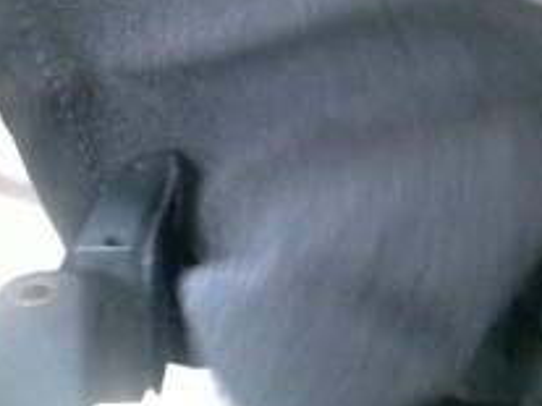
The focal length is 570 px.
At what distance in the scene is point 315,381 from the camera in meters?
0.088

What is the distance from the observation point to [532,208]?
0.089m

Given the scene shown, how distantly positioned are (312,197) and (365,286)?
0.016 metres

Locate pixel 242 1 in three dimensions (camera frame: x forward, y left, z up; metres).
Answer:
(0.112, 0.006, 0.041)

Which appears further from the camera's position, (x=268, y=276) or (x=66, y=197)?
(x=66, y=197)

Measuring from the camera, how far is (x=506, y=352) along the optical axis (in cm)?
9.0

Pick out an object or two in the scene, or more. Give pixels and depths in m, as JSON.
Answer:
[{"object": "dark cloth", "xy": [271, 43], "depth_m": 0.109}]

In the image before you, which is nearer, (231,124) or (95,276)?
(95,276)

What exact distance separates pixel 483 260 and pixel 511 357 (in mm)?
15

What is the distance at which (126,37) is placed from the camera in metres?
0.120

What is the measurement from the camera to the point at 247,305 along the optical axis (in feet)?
0.290

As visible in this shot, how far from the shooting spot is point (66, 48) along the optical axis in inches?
4.75

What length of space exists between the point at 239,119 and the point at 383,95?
1.17 inches

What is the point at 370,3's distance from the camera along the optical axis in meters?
0.101

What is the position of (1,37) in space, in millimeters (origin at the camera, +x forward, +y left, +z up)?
(120, 60, 37)

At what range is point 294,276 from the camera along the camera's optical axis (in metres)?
0.088

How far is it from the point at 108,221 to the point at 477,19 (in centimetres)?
7.0
